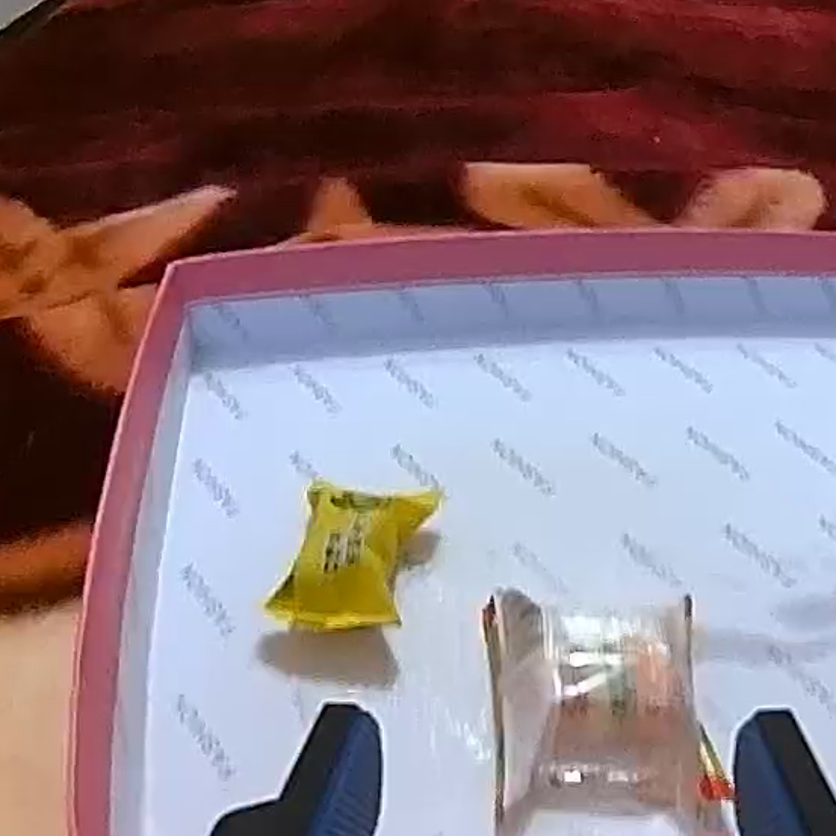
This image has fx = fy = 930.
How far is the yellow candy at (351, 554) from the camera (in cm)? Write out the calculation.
Physical size: about 3.1 cm
Endpoints: (327, 629), (371, 495)
Size in the image = sqrt((371 - 327)^2 + (629 - 495)^2) = 141 px
Distance = focal length * physical size / size in the image = 930 * 3.1 / 141 = 20.4 cm
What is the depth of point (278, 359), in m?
0.260
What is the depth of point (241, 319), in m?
0.254
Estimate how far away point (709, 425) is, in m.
0.254
